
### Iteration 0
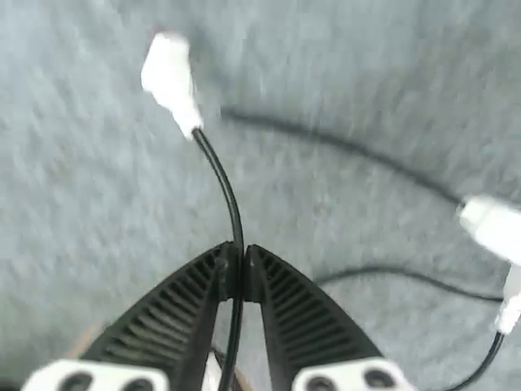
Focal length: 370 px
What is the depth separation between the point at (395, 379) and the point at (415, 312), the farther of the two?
Approx. 5.4 in.

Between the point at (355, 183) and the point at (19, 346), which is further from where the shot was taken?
The point at (19, 346).

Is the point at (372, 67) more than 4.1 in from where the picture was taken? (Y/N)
Y.

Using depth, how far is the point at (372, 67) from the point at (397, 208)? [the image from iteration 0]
Approx. 2.8 in.


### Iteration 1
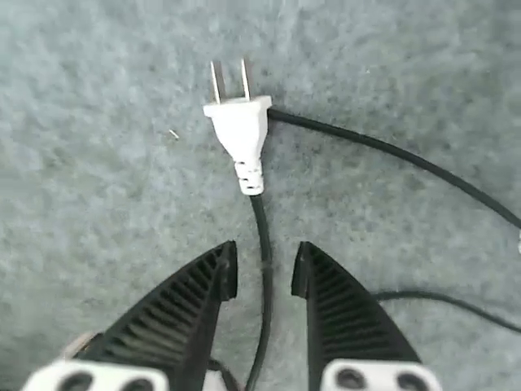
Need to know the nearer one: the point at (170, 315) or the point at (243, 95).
The point at (170, 315).

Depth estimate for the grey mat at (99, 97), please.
Approx. 5.7 in.


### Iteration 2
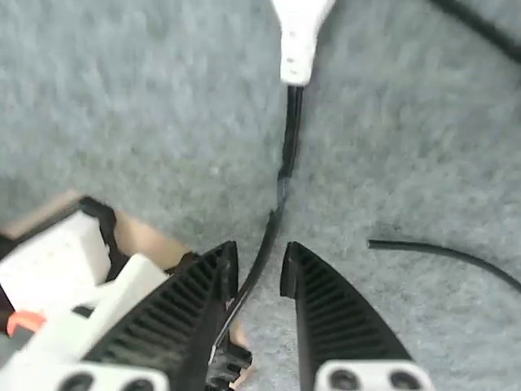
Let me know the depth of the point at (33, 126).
Approx. 6.0 in.

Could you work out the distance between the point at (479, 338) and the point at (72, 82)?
Approx. 8.3 in.

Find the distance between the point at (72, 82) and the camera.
Approx. 5.5 in.

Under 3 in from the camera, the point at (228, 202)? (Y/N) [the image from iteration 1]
N.

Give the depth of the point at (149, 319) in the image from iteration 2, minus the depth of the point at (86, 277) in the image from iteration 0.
-4.5 in.


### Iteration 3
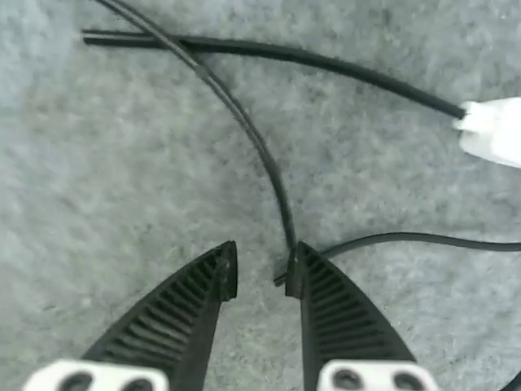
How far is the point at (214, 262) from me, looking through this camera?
Approx. 4.7 in.

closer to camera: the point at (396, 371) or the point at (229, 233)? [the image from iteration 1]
The point at (396, 371).

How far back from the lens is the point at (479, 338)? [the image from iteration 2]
Approx. 6.9 in.

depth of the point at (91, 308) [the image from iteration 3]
Approx. 5.3 in.

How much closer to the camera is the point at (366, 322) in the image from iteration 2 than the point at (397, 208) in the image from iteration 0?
3.9 in.

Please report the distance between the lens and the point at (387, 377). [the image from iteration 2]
Approx. 2.9 in.

